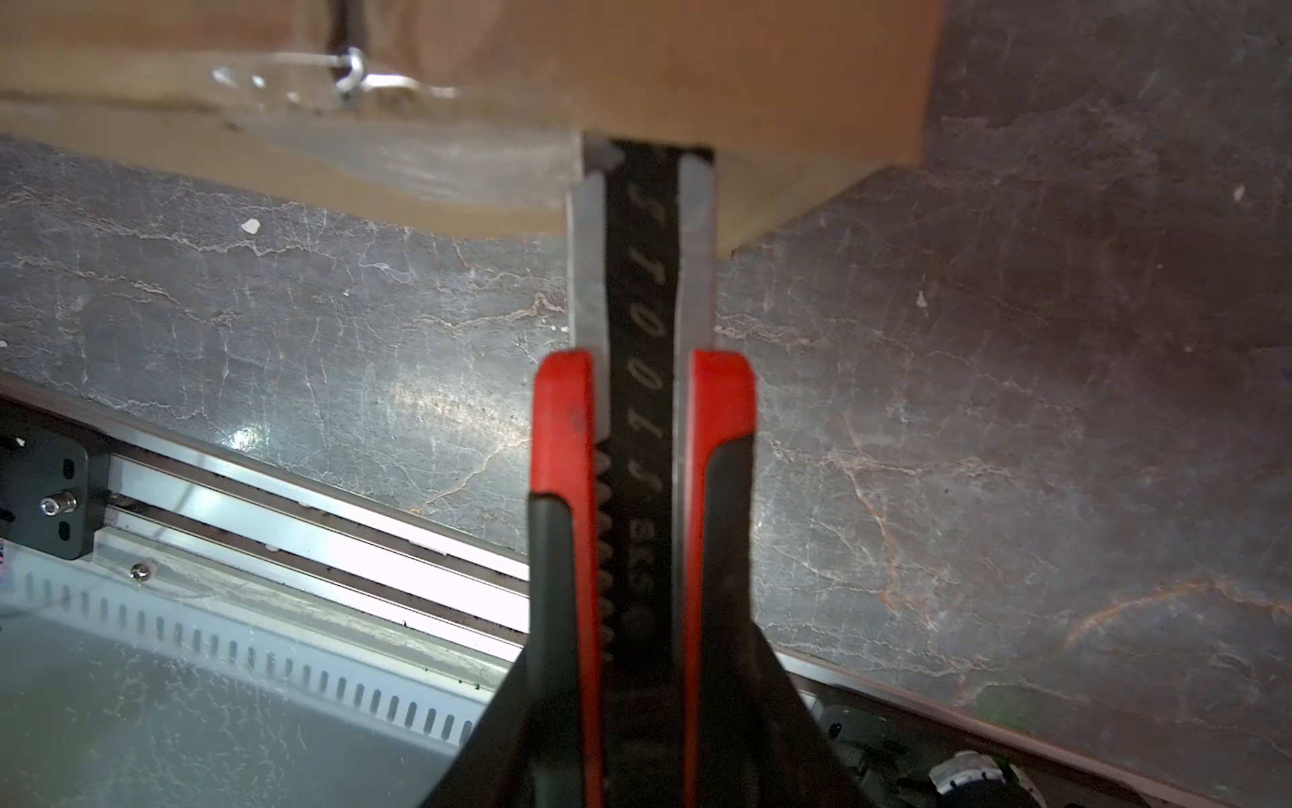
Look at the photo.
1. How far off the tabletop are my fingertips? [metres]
0.142 m
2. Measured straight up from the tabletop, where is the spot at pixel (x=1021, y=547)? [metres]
0.000 m
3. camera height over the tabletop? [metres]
0.224 m
